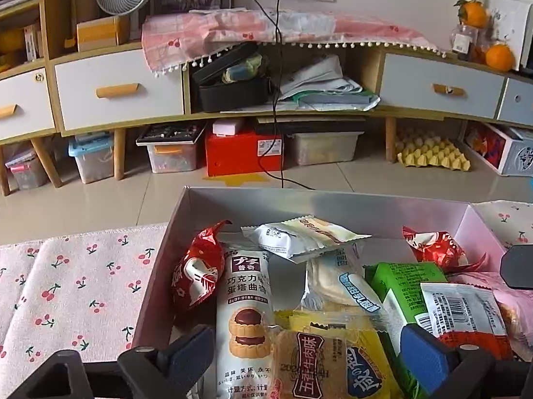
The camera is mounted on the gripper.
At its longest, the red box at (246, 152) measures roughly 22.0 cm.
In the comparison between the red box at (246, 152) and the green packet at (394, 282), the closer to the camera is the green packet.
